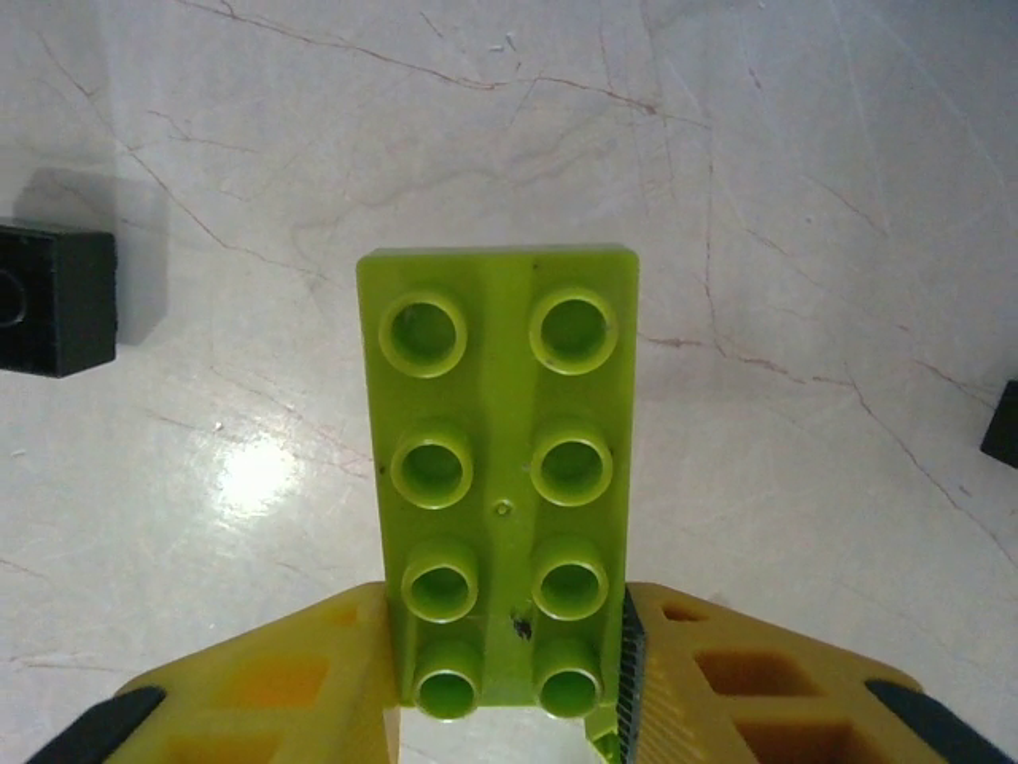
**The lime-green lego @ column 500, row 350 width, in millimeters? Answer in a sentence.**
That'd be about 31 mm.

